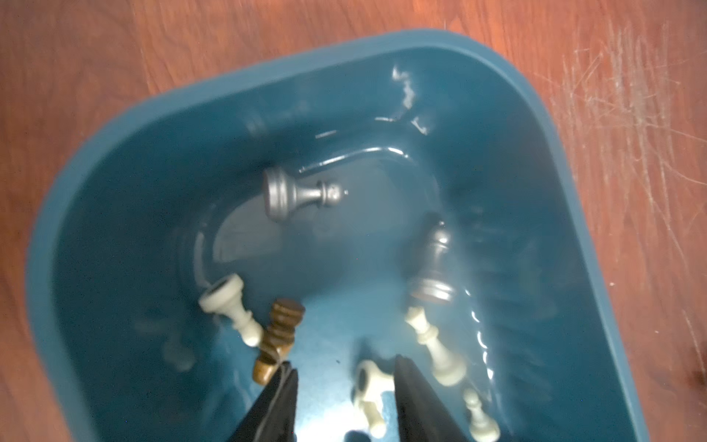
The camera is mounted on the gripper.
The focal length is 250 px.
[request] After a 0.6 inches push forward along its pointing axis, is the end effector still shy of the white pawn at (447,362)?
A: No B: Yes
[reply] B
[request] How should I move — left/right, up/down — so the gripper aims at the silver pawn at (285,195)?
A: 1.2 inches left; 1.8 inches up B: 1.2 inches right; 1.8 inches up C: 1.2 inches right; 1.8 inches down D: 1.2 inches left; 1.8 inches down
[reply] A
[request] how do i move the hand so it points straight at the white pawn at (447,362), left/right and up/down
A: 2.3 inches right; 1.8 inches down B: 2.3 inches left; 1.8 inches down C: 2.3 inches left; 1.8 inches up D: 2.3 inches right; 1.8 inches up
[reply] A
[request] How far is the gold pawn at (288,310) displaced sideways from the gripper fingers?
A: 1.2 inches left B: 1.2 inches right
[reply] A
[request] How far forward must the end effector still travel before its fingertips draw level with the gold pawn at (288,310)?
A: 2.3 inches B: 1.3 inches
[reply] B
